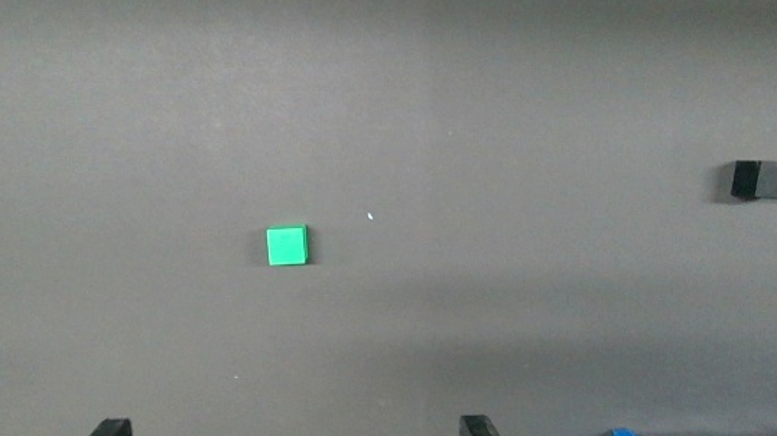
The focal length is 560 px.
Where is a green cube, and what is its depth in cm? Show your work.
Position in the image: (286, 244)
Edges: (266, 245), (309, 245)
Size in the image = 309 − 266 = 43 px
Actual size ≈ 4.3 cm
Depth = focal length × actual size / size in the image = 560 × 4.3 / 43 = 56.0 cm
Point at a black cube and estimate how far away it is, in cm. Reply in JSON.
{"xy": [760, 181], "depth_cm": 53.8}
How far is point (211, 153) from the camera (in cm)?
57.4
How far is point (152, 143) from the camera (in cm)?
57.4
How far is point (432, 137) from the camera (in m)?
0.568
